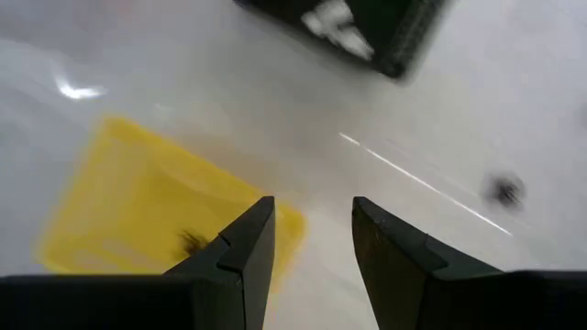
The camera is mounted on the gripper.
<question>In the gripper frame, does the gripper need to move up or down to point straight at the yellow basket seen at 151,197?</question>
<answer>Move down.</answer>
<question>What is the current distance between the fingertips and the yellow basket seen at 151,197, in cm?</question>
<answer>It measures 19.1 cm.</answer>
